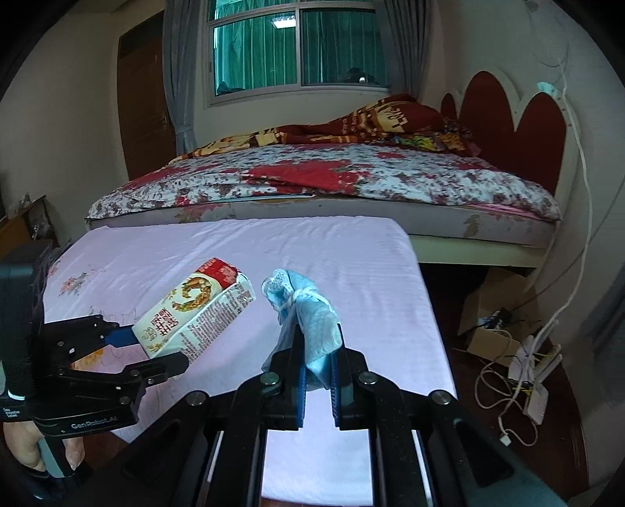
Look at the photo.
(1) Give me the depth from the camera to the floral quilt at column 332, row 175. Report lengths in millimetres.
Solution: 610 millimetres
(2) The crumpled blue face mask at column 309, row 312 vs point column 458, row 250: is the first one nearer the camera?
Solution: Yep
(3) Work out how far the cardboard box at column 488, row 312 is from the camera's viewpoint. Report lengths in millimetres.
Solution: 784 millimetres
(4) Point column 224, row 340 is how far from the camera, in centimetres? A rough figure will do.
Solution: 29 centimetres
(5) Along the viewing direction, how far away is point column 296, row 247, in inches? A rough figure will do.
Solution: 18 inches
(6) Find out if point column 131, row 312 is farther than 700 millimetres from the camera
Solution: Nope
